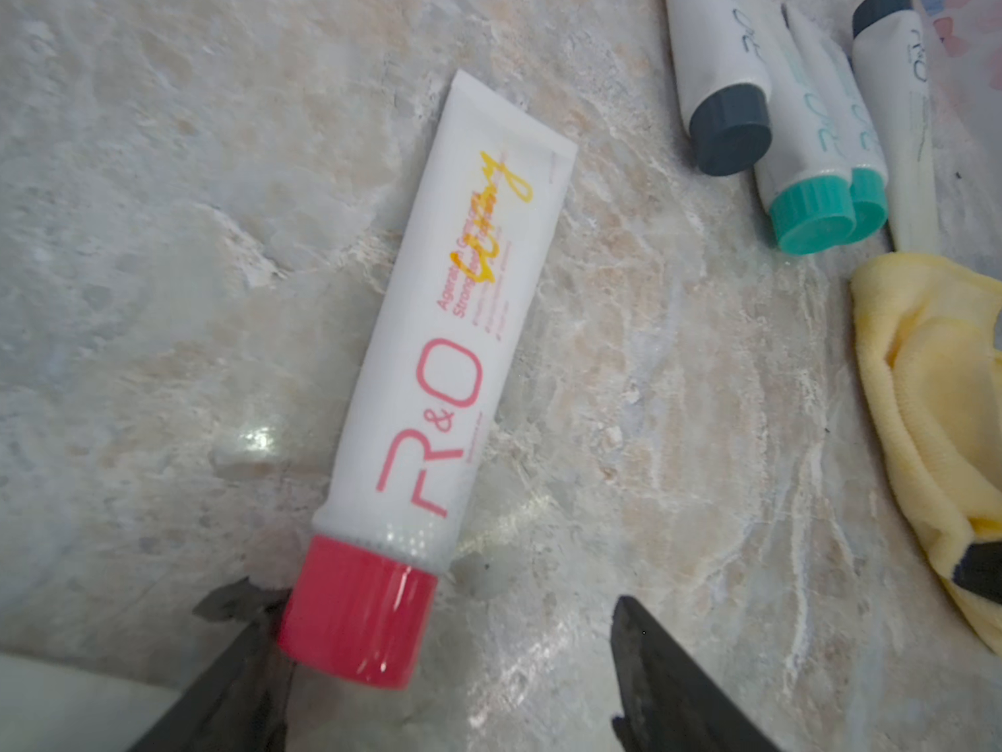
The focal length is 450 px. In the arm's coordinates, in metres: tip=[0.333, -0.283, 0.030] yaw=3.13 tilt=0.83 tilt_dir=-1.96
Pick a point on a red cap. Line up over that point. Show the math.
Red cap: at (357, 611)
Going straight down, the gripper lands at: (432, 594)
Offset right in the image ≈ -0.022 m
Offset up in the image ≈ 0.003 m
Image right, in the arm's axes = (cos(yaw), sin(yaw)) = (cos(3.13), sin(3.13)) = (-1.000, 0.012)
Image up, in the arm's axes = (-sin(yaw), cos(yaw)) = (-0.012, -1.000)
Move = offset right × image right + offset up × image up = -0.022 × (-1.000, 0.012) + 0.003 × (-0.012, -1.000) = (0.022, -0.003) m
Goal = tip + move = (0.333, -0.283) + (0.022, -0.003) = (0.355, -0.286) m
Distance to move = √(0.022² + (-0.003)²) = 0.022 m
Lined up before the move (within 0.02 m)? 0.022 ≥ 0.02, so no
